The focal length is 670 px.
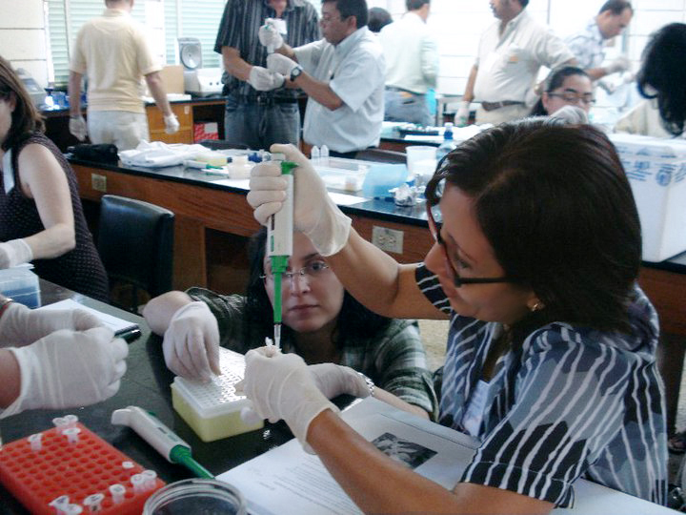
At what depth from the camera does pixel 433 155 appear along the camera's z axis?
110 inches

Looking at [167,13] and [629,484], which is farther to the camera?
[167,13]

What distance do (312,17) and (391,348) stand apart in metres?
3.11

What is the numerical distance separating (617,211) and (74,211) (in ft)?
5.76

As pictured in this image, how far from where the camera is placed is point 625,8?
455cm

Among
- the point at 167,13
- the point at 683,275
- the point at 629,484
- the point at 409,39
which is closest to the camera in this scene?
the point at 629,484

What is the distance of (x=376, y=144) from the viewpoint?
3730 mm

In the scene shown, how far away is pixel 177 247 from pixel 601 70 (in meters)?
3.18

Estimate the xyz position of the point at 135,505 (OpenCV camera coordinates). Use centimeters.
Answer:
(-23, 27, 73)

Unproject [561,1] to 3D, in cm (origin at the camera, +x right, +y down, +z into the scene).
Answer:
(197, -231, 607)

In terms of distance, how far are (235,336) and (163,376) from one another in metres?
0.42

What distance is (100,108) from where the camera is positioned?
4.10 metres

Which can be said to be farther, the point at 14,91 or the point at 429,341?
the point at 429,341

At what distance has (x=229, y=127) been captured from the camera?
408cm

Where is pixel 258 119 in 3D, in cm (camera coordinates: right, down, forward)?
(-49, -81, 395)

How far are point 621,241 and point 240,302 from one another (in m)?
1.00

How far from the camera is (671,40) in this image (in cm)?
264

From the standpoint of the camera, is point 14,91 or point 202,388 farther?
point 14,91

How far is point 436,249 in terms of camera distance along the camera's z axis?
0.94 m

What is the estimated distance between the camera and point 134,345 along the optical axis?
4.12 ft

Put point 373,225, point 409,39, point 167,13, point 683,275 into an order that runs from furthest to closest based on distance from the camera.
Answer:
point 167,13
point 409,39
point 373,225
point 683,275

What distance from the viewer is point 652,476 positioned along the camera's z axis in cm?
87

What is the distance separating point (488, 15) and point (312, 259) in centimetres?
584
